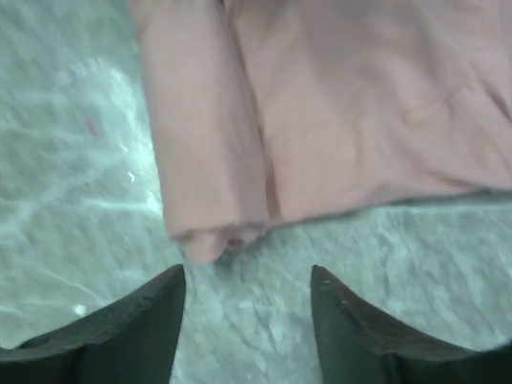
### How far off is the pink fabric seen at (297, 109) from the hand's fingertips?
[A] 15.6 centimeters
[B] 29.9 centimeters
A

